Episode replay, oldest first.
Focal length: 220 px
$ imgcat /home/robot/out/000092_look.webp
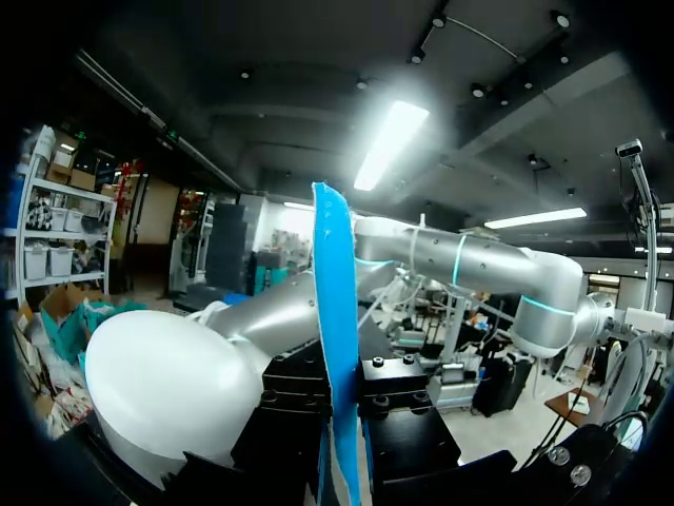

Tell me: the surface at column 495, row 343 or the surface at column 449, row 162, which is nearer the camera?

The surface at column 495, row 343

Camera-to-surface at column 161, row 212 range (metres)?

2.83 m

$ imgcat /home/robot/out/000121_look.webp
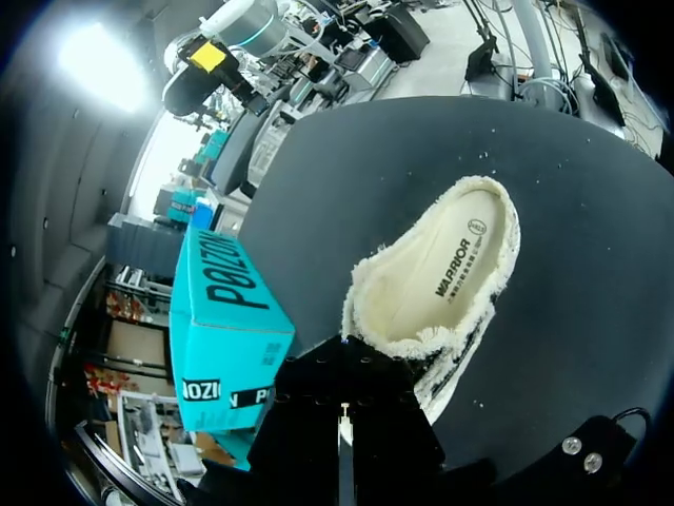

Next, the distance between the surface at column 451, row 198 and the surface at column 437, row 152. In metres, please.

0.11 m

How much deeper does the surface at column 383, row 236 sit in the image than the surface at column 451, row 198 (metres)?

0.10 m

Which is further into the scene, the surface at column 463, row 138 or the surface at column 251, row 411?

The surface at column 251, row 411

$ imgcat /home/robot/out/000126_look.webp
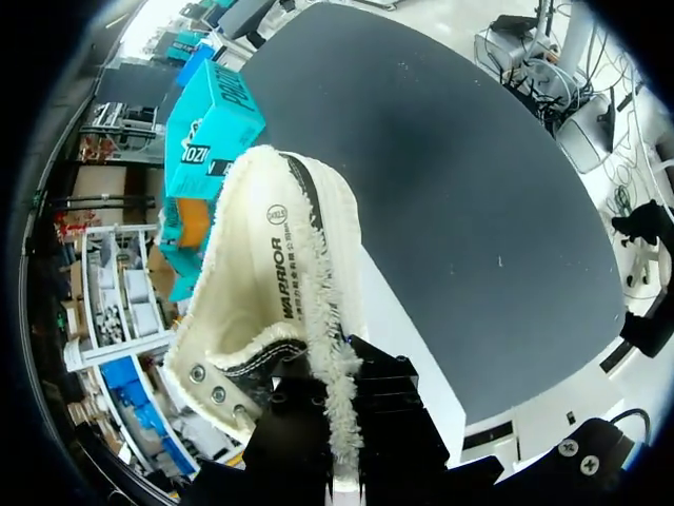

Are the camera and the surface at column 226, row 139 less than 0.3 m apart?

No

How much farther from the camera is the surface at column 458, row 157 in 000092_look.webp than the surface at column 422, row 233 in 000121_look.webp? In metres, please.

1.86 m

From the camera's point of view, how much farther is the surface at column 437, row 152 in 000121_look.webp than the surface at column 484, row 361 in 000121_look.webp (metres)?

0.08 m

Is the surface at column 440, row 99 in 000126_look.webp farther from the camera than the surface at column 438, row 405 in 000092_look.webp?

No

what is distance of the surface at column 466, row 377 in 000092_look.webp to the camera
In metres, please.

1.65 m

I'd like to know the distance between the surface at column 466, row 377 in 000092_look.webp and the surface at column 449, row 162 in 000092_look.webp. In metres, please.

2.30 m

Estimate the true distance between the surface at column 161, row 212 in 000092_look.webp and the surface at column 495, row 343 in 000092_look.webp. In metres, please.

5.00 m

